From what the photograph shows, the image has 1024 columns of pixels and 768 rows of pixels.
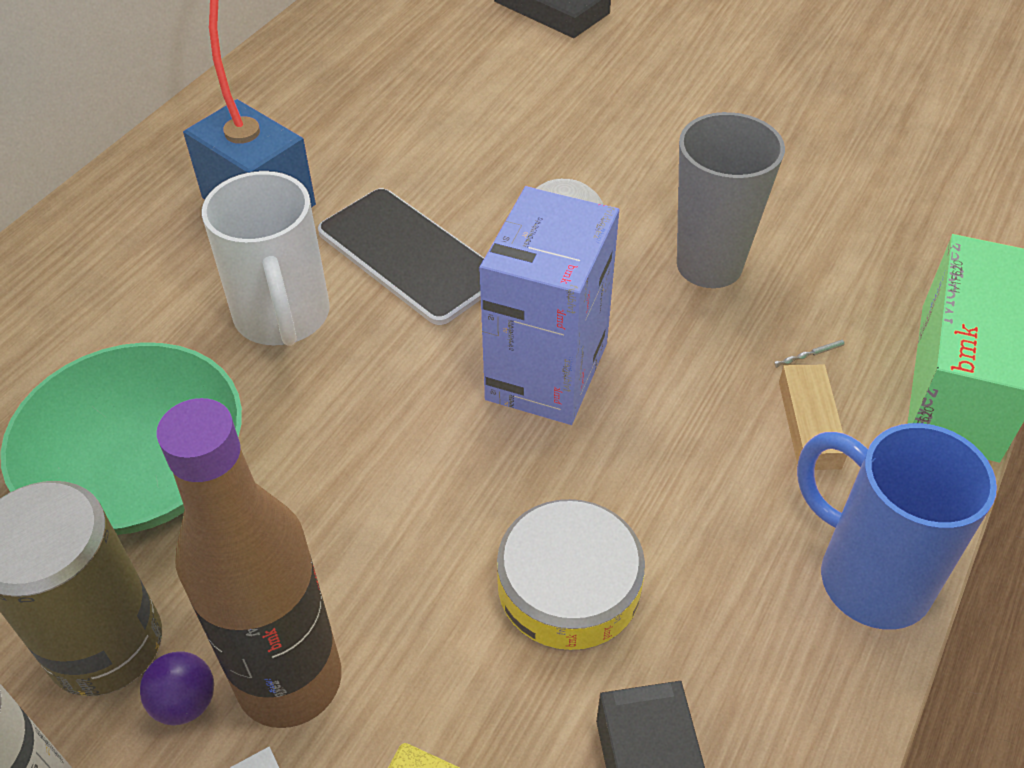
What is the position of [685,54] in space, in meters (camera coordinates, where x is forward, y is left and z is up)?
(1.003, -0.160, 0.304)

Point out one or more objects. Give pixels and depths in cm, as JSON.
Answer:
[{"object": "phone", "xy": [407, 254], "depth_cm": 82.3}]

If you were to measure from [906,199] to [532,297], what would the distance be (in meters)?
0.390

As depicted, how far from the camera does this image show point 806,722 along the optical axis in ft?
1.954

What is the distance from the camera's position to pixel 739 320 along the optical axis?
0.788 meters

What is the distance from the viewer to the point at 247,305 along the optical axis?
0.747 m

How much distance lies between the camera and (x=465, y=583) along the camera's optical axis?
65.2 centimetres

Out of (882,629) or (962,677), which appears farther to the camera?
(962,677)

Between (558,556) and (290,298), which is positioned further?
(290,298)

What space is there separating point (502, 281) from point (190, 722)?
0.304 metres

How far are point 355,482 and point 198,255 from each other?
254 mm

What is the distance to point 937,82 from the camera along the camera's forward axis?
0.973 metres

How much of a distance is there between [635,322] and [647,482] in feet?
0.460

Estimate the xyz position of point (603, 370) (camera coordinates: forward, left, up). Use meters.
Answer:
(0.759, -0.064, 0.009)

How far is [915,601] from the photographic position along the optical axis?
60.6cm

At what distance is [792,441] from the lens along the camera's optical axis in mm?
717

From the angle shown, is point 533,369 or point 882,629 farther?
point 533,369

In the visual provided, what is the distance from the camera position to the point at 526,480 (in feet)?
2.295
